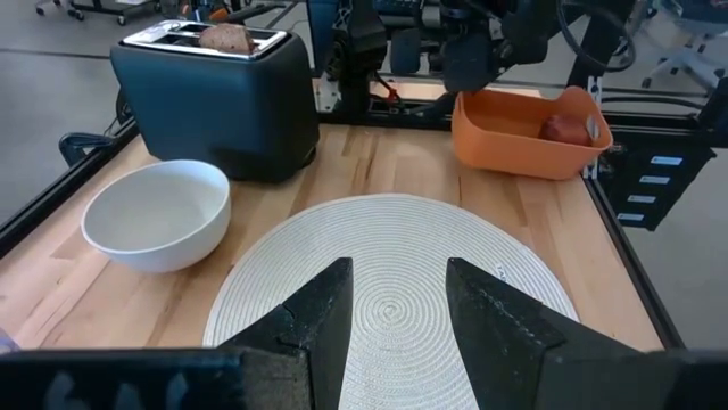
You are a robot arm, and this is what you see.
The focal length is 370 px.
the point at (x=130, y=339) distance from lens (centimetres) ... 35.6
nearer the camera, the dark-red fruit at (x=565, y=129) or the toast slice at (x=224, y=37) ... toast slice
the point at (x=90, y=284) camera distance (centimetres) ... 40.5
